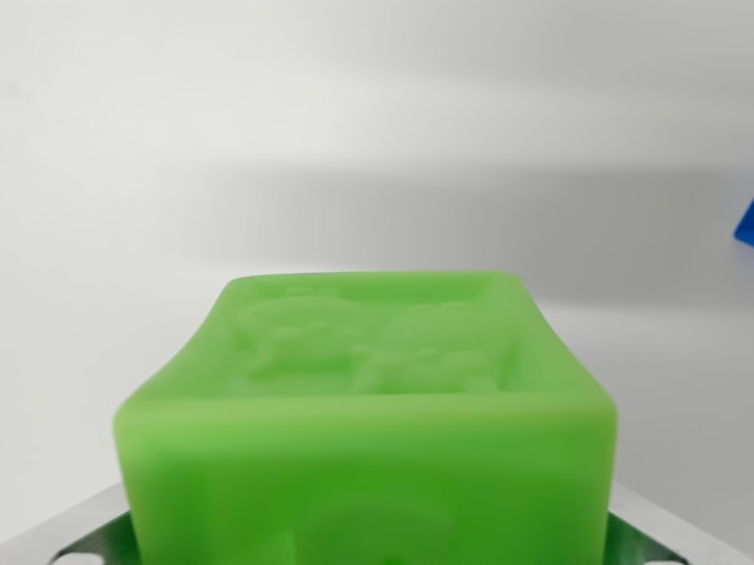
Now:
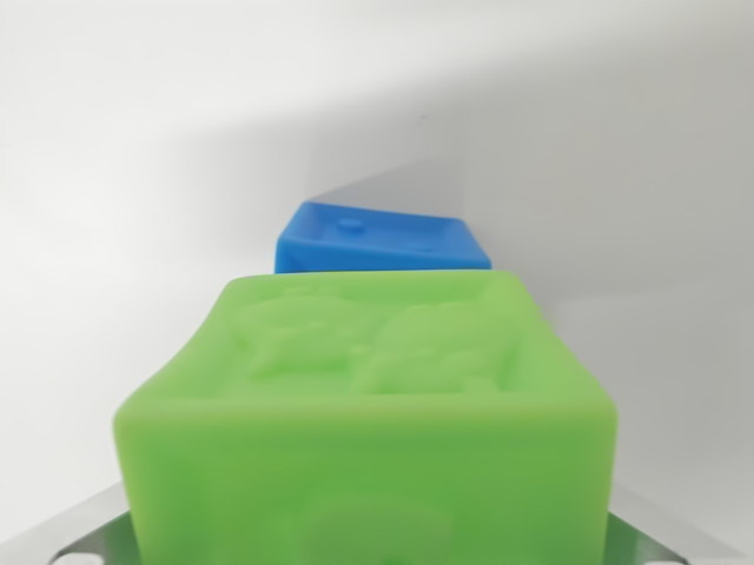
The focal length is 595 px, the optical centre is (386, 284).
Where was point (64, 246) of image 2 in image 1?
[607, 93]
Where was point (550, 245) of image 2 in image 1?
out of view
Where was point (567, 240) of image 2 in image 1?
out of view
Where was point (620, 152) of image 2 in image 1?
out of view
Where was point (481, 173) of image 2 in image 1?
out of view
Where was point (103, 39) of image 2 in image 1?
out of view
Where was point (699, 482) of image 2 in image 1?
out of view
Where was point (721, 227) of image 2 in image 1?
out of view
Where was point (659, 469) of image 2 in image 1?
out of view
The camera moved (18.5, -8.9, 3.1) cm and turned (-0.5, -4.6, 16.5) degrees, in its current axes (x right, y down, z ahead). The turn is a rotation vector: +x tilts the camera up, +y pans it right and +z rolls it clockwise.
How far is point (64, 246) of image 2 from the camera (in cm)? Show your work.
Same point in image 1: (607, 93)
Lens distortion: small
Corrected for the turn = (607, 93) rotated by (0.5, 4.6, -16.5) degrees = (596, 18)
Shift in x = 596 − 64 = 532 px
Pixels from centre = 596 − 386 = 210 px
Depth = (focal length × move right − pixels from centre × move ahead) / shift = (595 × 18.5 − 210 × 3.1) / 532 = (11007.5 − 651) / 532 = 10356.5 / 532 = 19.5 cm
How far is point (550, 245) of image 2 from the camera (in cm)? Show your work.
Same point in image 1: out of view, so can't triangulate
Estimated depth ≈ 19.6 cm
